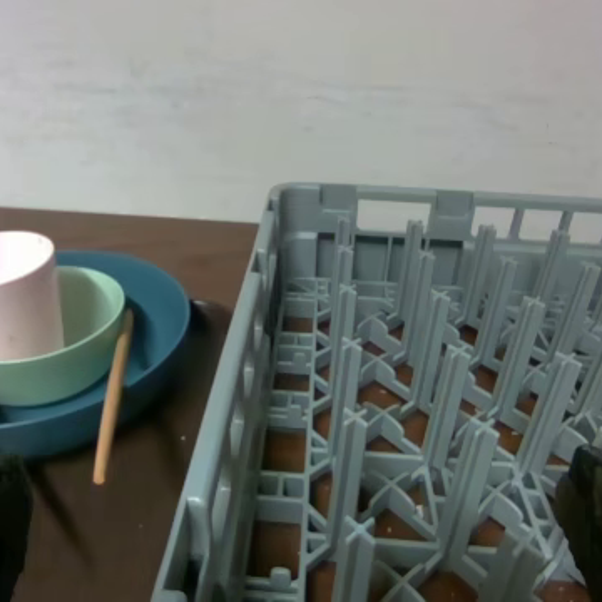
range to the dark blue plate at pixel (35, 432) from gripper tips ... 23 cm
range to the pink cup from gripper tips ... 26 cm
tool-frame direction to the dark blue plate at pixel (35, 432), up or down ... down
